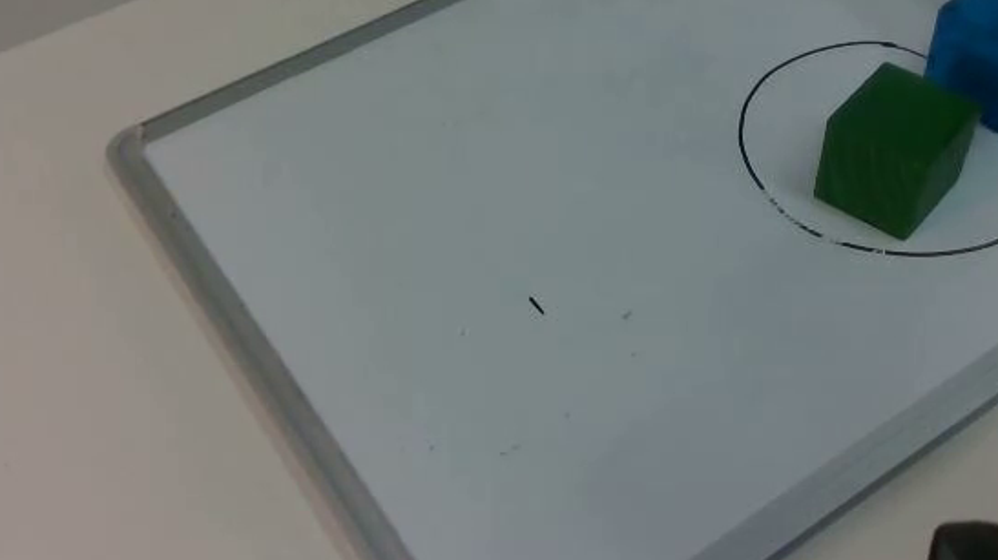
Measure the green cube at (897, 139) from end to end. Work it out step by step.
Actual size ~ 6.7 cm
Endpoints: (859, 217), (928, 80)
Size in the image = sqrt((928 - 859)**2 + (217 - 80)**2) = 153 px
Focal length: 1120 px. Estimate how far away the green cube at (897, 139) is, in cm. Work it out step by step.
Distance = focal length * actual size / size in the image = 1120 * 6.7 / 153 = 49.0 cm
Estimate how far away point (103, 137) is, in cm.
60.6
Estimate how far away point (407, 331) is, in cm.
49.9
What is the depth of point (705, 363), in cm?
47.6
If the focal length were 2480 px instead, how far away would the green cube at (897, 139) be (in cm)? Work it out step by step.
Distance = focal length * actual size / size in the image = 2480 * 6.7 / 153 = 108.6 cm
